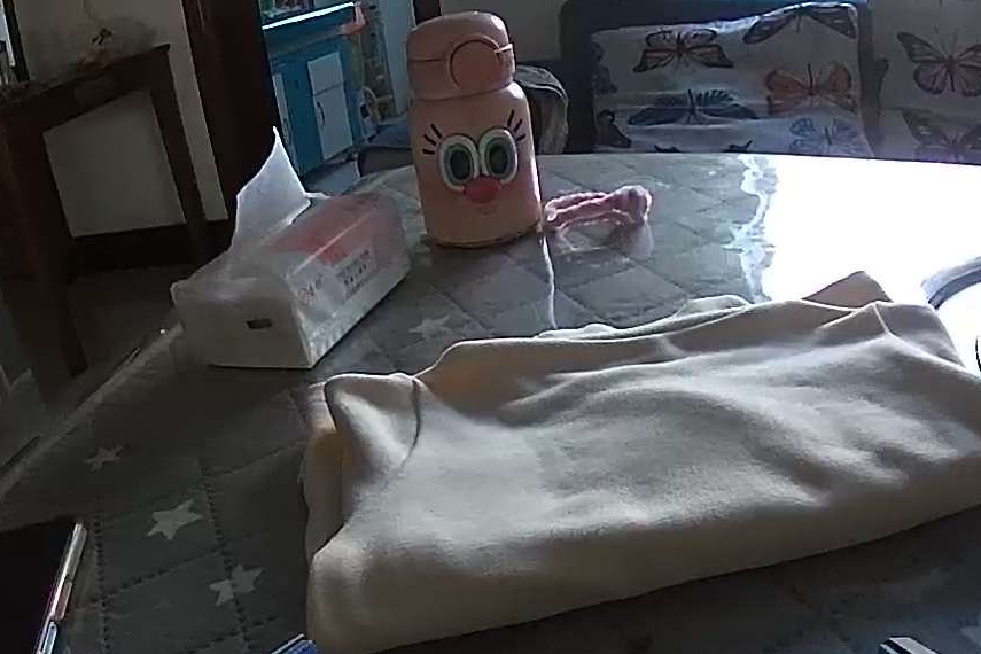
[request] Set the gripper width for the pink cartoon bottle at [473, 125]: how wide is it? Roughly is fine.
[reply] roughly 8 centimeters
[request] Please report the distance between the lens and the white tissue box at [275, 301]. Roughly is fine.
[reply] roughly 41 centimeters
